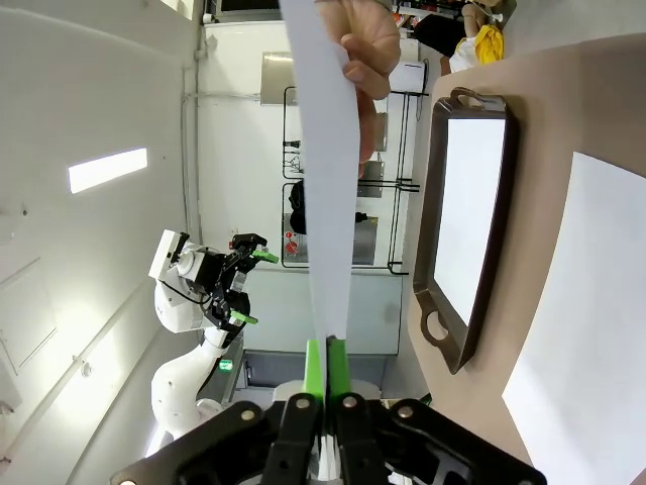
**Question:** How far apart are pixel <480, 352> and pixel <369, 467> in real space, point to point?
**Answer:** ~452 millimeters

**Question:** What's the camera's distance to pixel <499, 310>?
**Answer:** ~421 millimeters

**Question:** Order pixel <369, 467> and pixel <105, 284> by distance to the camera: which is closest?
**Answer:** Pixel <369, 467>

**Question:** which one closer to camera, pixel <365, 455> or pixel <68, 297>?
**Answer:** Pixel <365, 455>

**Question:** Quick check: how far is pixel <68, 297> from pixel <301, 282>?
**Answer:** ~2958 millimeters

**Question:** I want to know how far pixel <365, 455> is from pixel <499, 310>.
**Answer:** ~403 millimeters

